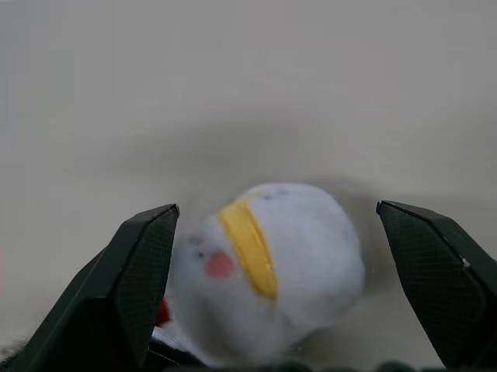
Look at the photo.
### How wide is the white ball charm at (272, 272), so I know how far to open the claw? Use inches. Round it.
approx. 2 inches

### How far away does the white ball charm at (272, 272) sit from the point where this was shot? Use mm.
approx. 85 millimetres

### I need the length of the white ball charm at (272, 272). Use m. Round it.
approx. 0.06 metres

